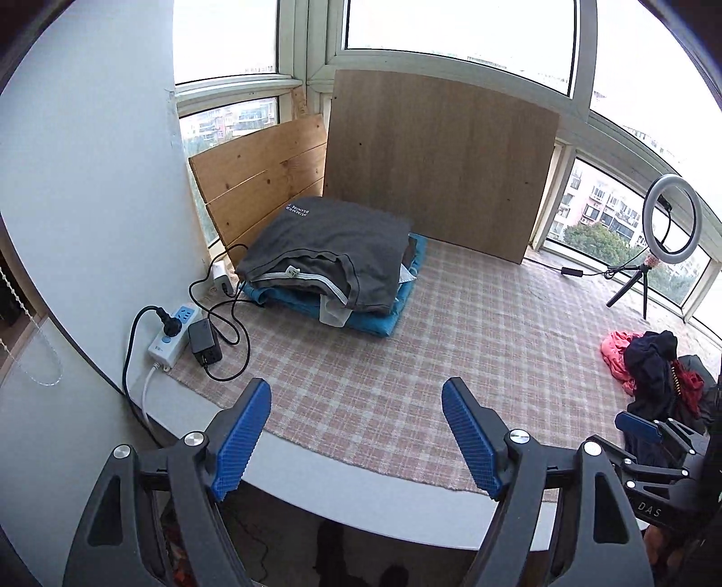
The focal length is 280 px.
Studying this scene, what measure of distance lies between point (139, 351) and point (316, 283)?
0.32 metres

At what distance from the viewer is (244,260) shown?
445 millimetres

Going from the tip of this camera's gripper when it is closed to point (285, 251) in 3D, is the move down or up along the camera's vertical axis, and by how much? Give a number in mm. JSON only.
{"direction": "up", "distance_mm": 123}

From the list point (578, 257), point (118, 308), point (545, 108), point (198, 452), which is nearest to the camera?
point (198, 452)

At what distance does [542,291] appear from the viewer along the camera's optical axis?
546 mm

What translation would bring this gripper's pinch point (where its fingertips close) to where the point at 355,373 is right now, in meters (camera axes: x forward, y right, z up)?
(0.264, -0.004, -0.064)

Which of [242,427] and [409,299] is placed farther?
[409,299]

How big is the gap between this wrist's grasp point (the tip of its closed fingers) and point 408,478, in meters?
0.24

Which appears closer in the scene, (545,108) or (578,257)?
(545,108)

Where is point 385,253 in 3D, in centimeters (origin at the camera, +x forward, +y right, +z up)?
(42.6, 4.3, 8.0)

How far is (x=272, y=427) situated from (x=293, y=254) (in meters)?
0.26

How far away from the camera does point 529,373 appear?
394mm

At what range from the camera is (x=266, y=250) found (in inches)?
17.63

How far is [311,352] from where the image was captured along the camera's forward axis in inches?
16.43

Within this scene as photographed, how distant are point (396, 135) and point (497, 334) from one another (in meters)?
0.50

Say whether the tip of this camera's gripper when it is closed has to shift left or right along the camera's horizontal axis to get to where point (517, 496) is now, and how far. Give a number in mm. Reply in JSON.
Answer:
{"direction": "right", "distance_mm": 42}

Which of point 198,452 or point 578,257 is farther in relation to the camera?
point 578,257

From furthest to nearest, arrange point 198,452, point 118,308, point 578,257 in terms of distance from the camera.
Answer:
point 578,257 → point 118,308 → point 198,452

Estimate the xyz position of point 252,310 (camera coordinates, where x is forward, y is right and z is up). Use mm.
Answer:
(472, -188, -9)

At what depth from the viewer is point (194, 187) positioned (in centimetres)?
41.2

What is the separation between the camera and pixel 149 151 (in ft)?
0.94

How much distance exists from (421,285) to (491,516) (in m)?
0.42

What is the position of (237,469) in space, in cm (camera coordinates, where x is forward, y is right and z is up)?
(7.7, -4.1, -5.6)

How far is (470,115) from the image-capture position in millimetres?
490

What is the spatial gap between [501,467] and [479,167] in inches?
26.23

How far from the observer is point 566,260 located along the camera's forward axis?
25.82 inches

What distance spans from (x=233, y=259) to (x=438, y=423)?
446 mm
